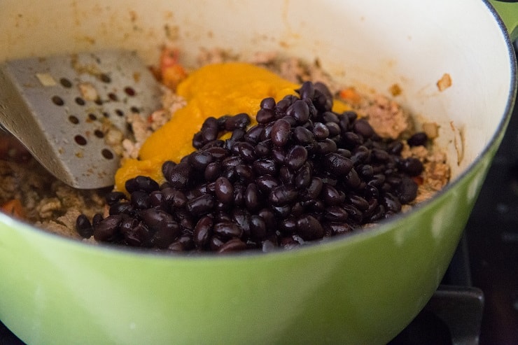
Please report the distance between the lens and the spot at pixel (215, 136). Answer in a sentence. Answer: The spot at pixel (215, 136) sits about 0.374 m away.
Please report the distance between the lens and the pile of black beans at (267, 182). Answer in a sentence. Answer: The pile of black beans at (267, 182) sits about 0.335 m away.
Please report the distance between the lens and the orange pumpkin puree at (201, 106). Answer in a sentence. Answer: The orange pumpkin puree at (201, 106) sits about 0.406 m away.
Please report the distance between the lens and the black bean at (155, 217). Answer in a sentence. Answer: The black bean at (155, 217) sits about 0.331 m away.
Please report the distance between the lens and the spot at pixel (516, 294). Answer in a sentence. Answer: The spot at pixel (516, 294) sits about 0.370 m away.
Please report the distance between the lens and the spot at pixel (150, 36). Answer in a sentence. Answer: The spot at pixel (150, 36) sits about 0.449 m away.
